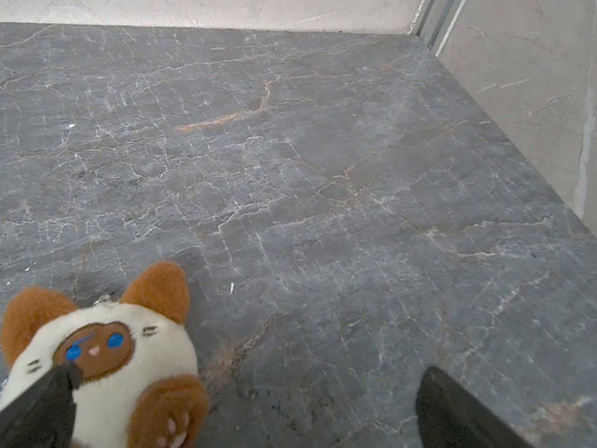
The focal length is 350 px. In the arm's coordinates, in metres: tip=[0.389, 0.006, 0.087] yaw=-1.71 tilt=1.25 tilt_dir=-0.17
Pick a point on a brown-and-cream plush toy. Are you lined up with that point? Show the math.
Brown-and-cream plush toy: pixel (142, 401)
Where the gripper would land if lowered vertically: (242, 445)
Gap right in the picture ≈ -0.039 m
Gap up in the picture ≈ 0.005 m
Picture right, in the arm's axes = (cos(yaw), sin(yaw)) = (cos(-1.71), sin(-1.71)) = (-0.139, -0.990)
Picture up, in the arm's axes = (-sin(yaw), cos(yaw)) = (0.990, -0.139)
Move = gap right × picture right + gap up × picture up = -0.039 × (-0.139, -0.990) + 0.005 × (0.990, -0.139) = (0.010, 0.038) m
New position = tip + move = (0.389, 0.006) + (0.010, 0.038) = (0.399, 0.044) m
Distance to move = √(0.010² + 0.038²) = 0.039 m
Lined up (within 0.02 m)? 0.039 ≥ 0.02, so no
